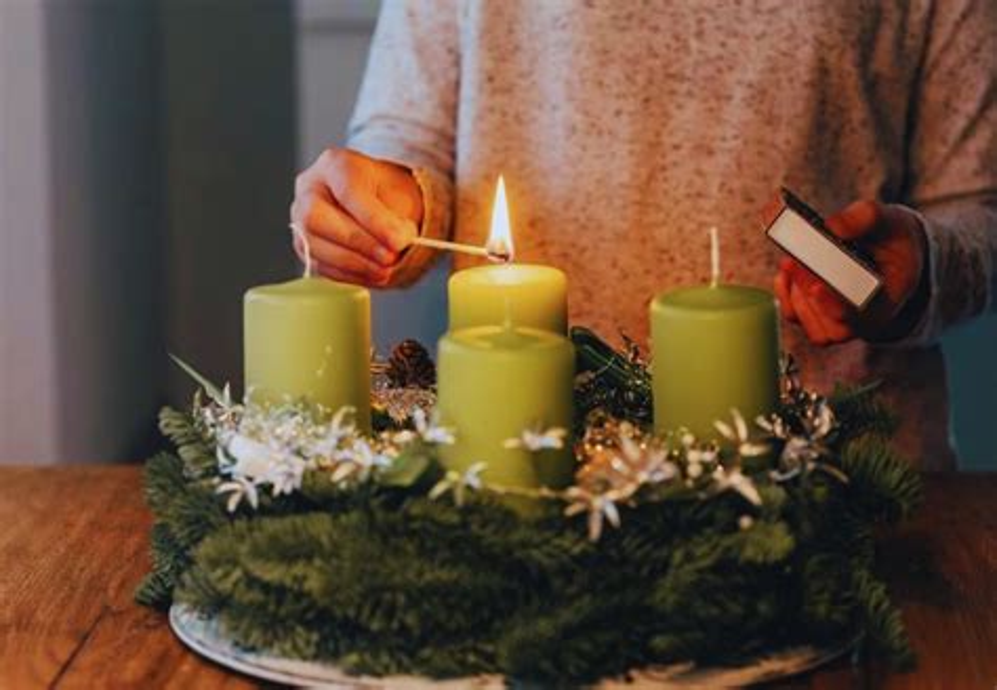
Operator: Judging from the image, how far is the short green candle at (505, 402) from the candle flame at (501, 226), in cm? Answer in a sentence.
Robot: As the crow flies, the short green candle at (505, 402) to the candle flame at (501, 226) is 22 centimetres.
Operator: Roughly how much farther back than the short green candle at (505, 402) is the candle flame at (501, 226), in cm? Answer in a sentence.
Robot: The candle flame at (501, 226) sits deeper in the scene than the short green candle at (505, 402), by 20 centimetres.
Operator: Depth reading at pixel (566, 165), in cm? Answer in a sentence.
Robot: The distance from the camera to pixel (566, 165) is 179 centimetres.
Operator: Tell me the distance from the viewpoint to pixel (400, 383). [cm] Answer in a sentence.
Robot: From the viewpoint of this photo, pixel (400, 383) is 137 centimetres away.
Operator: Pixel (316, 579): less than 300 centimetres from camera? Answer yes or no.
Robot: Yes.
